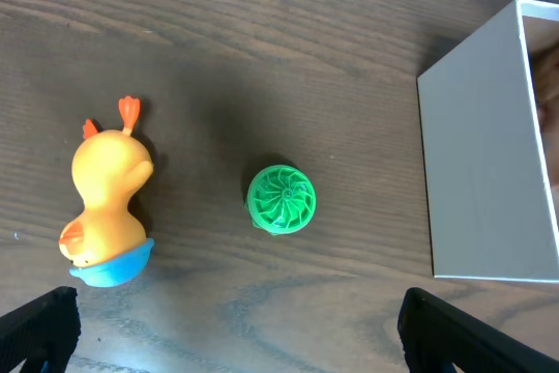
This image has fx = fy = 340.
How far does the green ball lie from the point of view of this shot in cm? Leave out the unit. 24.3
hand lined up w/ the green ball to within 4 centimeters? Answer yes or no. no
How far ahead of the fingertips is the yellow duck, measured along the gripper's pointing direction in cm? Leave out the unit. 11.6
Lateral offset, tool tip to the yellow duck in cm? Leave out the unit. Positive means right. -8.0
